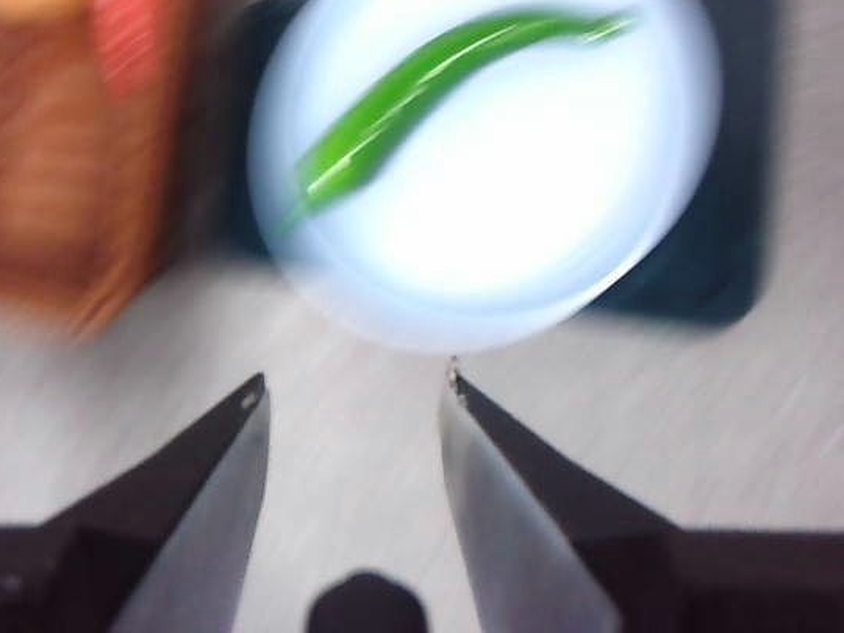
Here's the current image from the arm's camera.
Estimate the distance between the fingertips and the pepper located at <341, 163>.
Approx. 0.209 m
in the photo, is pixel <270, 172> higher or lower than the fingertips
Higher
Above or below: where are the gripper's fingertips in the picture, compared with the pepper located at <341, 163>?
Below
